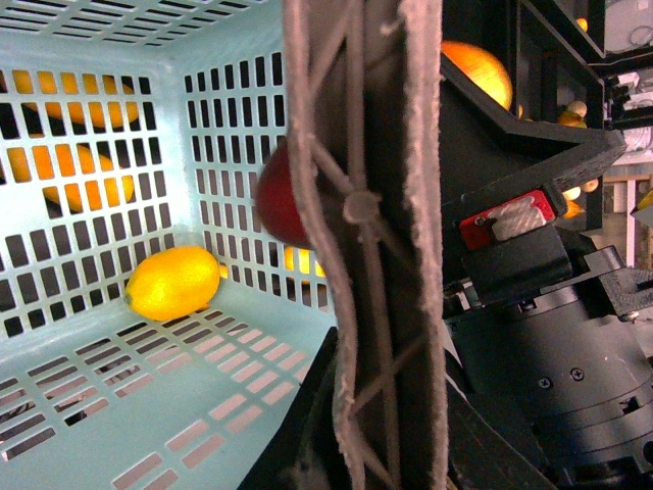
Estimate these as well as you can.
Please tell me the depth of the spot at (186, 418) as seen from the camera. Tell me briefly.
The spot at (186, 418) is at a depth of 23.9 cm.
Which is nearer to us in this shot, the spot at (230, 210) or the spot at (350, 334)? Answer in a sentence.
In the comparison between the spot at (230, 210) and the spot at (350, 334), the closer to the camera is the spot at (350, 334).
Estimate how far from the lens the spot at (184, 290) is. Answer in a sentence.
The camera is separated from the spot at (184, 290) by 32.8 cm.
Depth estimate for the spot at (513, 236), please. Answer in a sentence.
From the viewpoint of this photo, the spot at (513, 236) is 10.9 cm away.
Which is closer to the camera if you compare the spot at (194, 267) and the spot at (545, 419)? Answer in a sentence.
Depth-wise, of the spot at (194, 267) and the spot at (545, 419), the nearer is the spot at (545, 419).
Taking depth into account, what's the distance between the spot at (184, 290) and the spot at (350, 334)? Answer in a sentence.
The Euclidean distance from the spot at (184, 290) to the spot at (350, 334) measures 28.4 cm.
